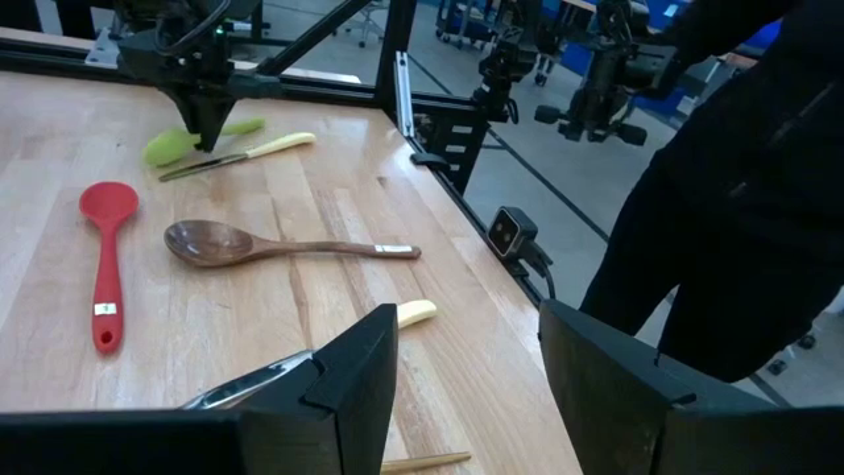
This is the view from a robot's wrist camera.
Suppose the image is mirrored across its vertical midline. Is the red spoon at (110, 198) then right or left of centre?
Right
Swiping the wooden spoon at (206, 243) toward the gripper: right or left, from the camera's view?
Right
